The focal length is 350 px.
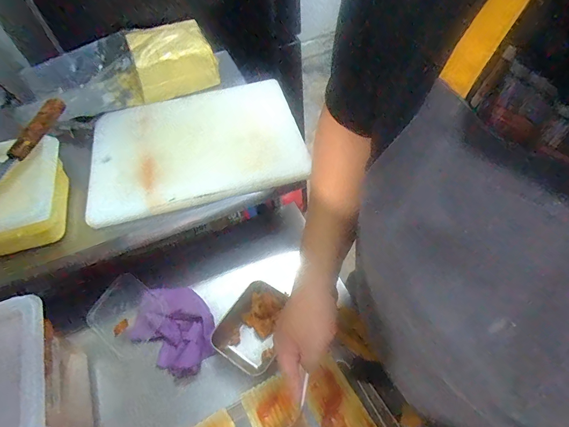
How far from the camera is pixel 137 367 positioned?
1.864 feet

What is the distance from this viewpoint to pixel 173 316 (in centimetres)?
59.5

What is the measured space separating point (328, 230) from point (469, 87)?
0.784 feet

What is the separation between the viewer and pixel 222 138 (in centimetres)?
68.8

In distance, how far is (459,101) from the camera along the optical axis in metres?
0.215

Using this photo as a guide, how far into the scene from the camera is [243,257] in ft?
2.310

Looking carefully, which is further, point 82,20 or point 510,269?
point 82,20

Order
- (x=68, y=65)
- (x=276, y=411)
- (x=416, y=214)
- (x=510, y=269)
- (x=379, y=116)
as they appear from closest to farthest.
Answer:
1. (x=510, y=269)
2. (x=416, y=214)
3. (x=379, y=116)
4. (x=276, y=411)
5. (x=68, y=65)

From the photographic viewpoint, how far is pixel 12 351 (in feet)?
1.393

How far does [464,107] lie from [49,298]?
0.650m

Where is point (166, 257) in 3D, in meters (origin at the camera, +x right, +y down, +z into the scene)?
(-0.227, 0.084, 0.670)

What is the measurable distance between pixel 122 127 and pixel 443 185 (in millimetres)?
657

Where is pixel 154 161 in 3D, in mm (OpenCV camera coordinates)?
(-244, -97, 655)

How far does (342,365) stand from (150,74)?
2.201 ft

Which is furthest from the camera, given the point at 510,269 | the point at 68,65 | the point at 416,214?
the point at 68,65

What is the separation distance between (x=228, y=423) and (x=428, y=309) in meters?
0.381

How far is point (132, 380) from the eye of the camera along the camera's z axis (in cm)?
56.1

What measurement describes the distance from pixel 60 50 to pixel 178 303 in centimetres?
57.3

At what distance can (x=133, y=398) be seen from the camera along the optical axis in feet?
1.818

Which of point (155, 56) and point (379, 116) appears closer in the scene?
point (379, 116)

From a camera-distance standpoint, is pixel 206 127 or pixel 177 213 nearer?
pixel 177 213

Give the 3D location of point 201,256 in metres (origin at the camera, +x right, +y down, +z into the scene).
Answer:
(-0.165, 0.086, 0.693)

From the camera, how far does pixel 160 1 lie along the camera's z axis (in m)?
0.810
